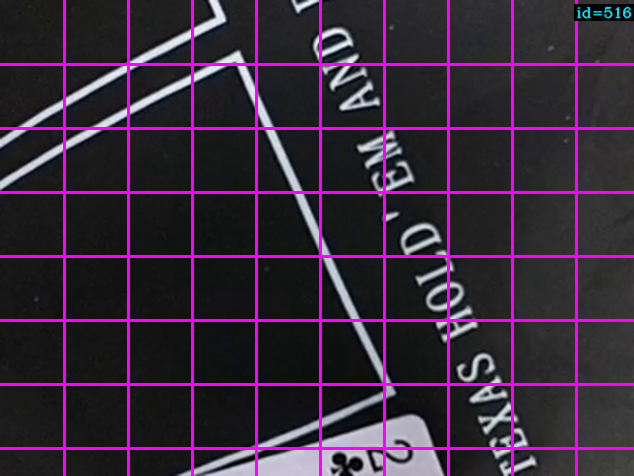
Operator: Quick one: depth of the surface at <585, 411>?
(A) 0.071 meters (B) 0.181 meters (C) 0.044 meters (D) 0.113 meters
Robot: D
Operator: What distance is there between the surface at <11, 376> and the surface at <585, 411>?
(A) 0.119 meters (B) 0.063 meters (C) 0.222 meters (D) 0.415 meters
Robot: A
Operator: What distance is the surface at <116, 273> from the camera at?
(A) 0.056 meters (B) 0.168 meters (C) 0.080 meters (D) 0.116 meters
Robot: D
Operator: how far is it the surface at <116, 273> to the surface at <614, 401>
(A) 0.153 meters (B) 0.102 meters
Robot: B
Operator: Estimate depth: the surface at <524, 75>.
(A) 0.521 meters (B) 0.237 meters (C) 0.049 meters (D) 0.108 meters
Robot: D
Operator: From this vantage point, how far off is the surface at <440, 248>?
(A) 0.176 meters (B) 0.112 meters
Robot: B
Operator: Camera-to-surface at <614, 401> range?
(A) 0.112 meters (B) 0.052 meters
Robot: A
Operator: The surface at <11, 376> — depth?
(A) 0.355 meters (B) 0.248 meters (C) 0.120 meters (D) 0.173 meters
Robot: C
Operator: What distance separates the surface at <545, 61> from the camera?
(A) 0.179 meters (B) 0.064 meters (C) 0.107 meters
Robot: C
